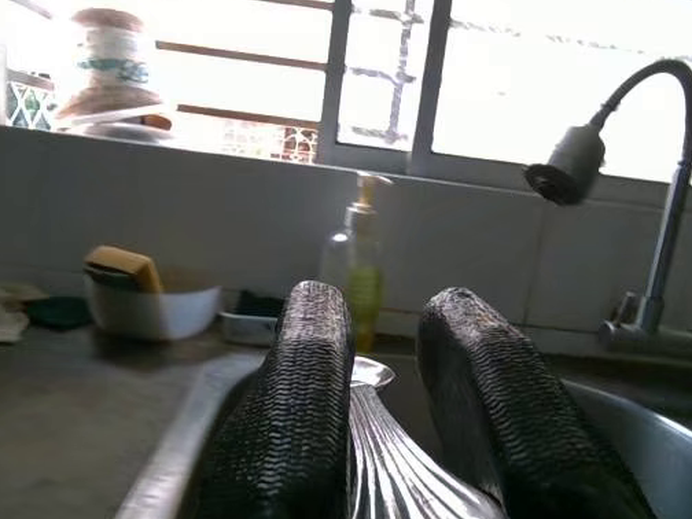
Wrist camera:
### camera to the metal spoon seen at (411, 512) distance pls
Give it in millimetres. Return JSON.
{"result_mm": 61}

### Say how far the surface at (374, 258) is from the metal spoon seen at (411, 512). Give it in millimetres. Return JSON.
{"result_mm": 539}

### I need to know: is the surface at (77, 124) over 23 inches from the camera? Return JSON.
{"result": true}

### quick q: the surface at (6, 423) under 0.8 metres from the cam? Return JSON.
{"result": true}

